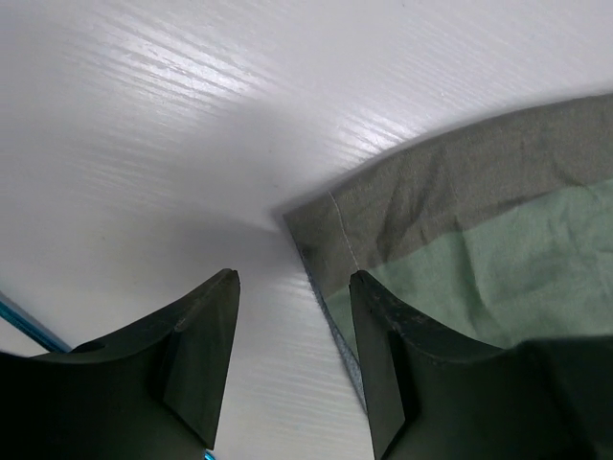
The estimated depth of pixel 137,339 from the camera is 80 mm.
The scene depth at pixel 568,41 is 166 mm.
Of the two, pixel 209,131 and pixel 415,230, the farther is pixel 415,230.
As for pixel 147,423 and pixel 375,402, the farther away is pixel 375,402.
Pixel 170,424 is at a depth of 75 mm.
The 3D distance between pixel 137,339 and pixel 170,424 comes to 19 mm.
